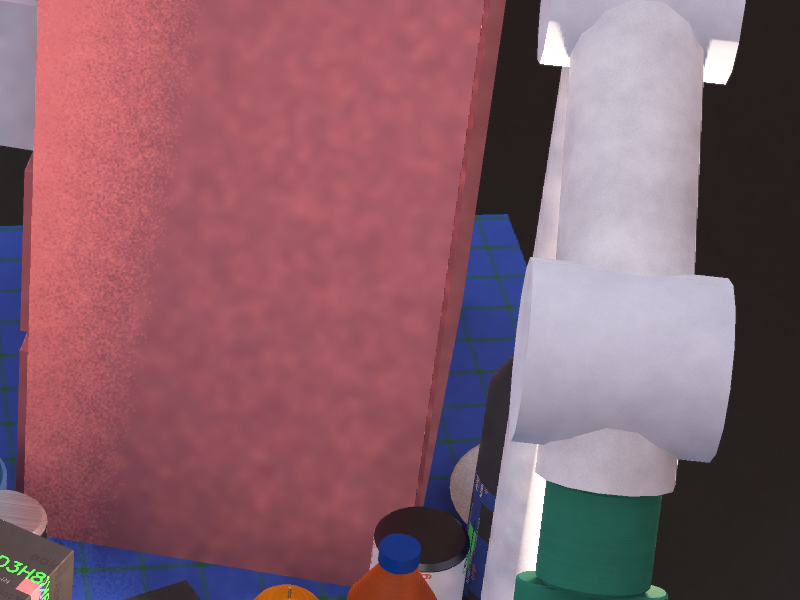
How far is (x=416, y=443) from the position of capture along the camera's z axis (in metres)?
2.15

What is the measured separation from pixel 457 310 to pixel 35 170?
50.4 centimetres

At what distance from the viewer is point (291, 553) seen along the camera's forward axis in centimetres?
223.6

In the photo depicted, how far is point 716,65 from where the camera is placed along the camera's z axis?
1.68m

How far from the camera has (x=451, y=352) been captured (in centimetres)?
245.5

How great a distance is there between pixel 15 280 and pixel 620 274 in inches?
41.90

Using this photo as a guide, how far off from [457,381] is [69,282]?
1.587 feet

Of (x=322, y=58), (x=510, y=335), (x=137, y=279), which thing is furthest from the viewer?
(x=510, y=335)

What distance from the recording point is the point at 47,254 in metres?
2.09

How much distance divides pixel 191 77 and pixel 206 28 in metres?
0.04

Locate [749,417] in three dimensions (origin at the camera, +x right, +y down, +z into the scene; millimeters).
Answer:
(450, 151, 3603)

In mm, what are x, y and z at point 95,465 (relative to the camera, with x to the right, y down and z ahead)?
(-240, 131, 2208)

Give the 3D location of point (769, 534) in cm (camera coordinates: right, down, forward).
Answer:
(45.2, 28.7, 342.2)

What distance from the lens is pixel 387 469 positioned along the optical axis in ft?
7.13

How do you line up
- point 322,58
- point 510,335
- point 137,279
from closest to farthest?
point 322,58 → point 137,279 → point 510,335

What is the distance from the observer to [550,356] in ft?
5.06

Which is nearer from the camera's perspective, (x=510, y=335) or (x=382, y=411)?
(x=382, y=411)

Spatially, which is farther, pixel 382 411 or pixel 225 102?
pixel 382 411

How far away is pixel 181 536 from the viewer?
2.24m

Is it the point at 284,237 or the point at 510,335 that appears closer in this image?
the point at 284,237

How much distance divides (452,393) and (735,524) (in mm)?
1053

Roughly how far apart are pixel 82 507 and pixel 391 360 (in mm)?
303

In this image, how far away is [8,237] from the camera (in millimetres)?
2579
